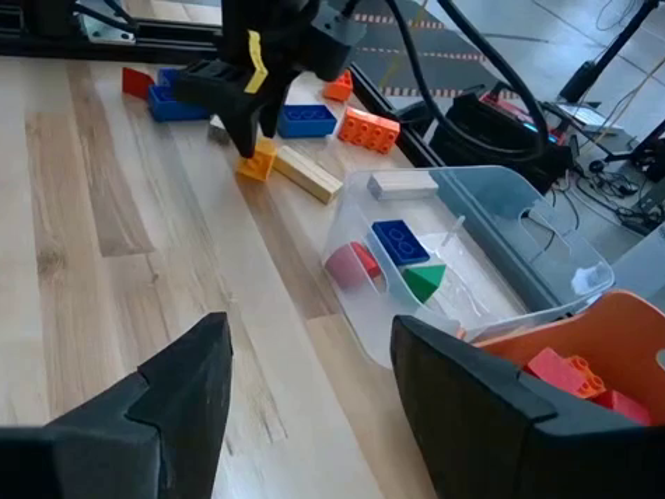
Quick check: is the hand left or right of the orange studded block at (255,167) in the frame?
=> Right.
To place the blue block at (408,253) at the orange studded block at (255,167), which direction across the image would it travel, left or right?
=> Left.
Is advancing the gripper 75 mm enough to take its fingertips past the red block at (622,401)?
=> No.
To put the orange studded block at (255,167) where the red block at (622,401) is, should it go right or left in the photo?
=> Right.
Moving the blue block at (408,253) toward the red block at (622,401): up or down, as seen in the picture?
=> Down.
